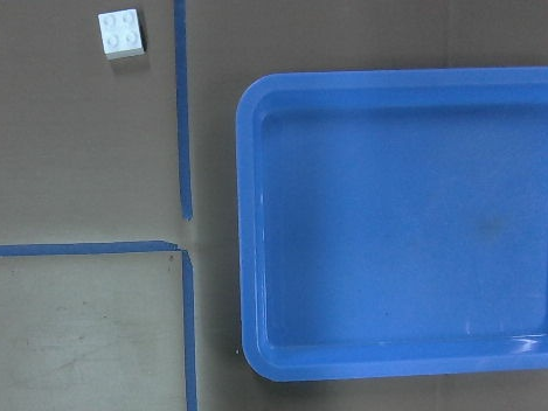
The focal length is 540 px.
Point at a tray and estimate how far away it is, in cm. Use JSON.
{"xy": [415, 199], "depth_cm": 48.5}
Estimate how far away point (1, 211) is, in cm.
49.0
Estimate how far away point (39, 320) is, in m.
0.50
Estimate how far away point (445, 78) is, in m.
0.45
